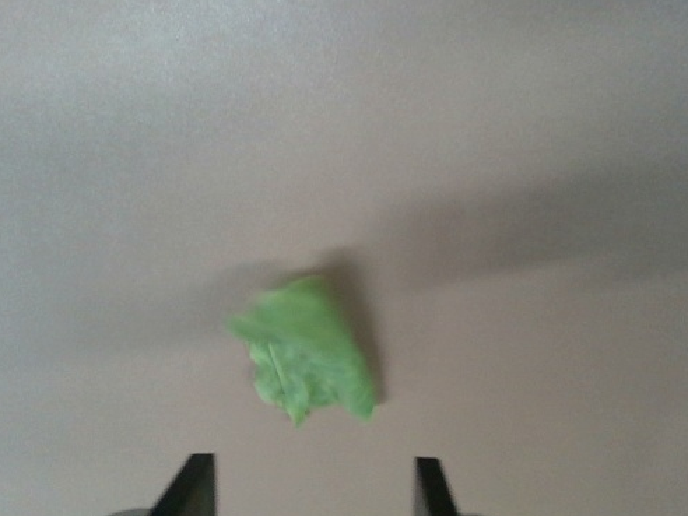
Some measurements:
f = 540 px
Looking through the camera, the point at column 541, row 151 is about 25.0 centimetres away.
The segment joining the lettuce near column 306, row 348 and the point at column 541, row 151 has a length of 15.8 centimetres.
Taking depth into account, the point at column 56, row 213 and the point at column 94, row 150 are 4.5 centimetres apart.
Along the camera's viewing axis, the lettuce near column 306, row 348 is 30.2 centimetres out.
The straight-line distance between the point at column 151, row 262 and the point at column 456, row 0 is 20.0 centimetres.
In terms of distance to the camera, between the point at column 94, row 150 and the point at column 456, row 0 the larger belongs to the point at column 94, row 150.
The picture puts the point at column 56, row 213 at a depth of 29.4 centimetres.
